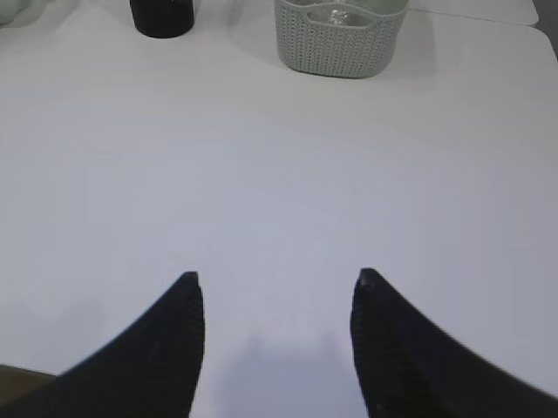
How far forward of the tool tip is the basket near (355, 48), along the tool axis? about 408 mm
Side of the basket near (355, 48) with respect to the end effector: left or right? right
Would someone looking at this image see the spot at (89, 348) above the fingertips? no
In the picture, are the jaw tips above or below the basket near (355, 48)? below
